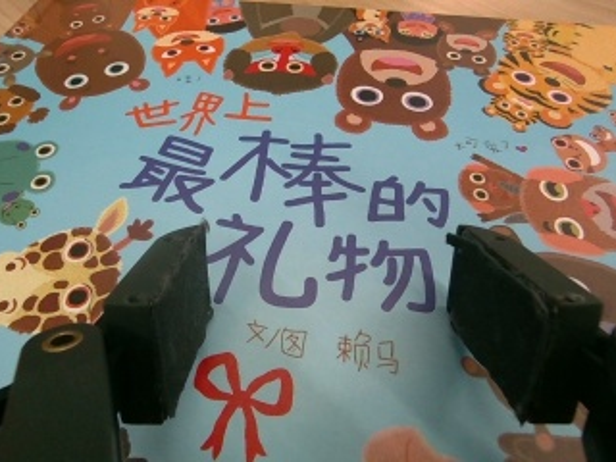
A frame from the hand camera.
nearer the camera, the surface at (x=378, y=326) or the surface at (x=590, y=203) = the surface at (x=378, y=326)
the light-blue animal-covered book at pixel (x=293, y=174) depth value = 13.3 cm
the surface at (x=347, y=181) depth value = 13.2 cm
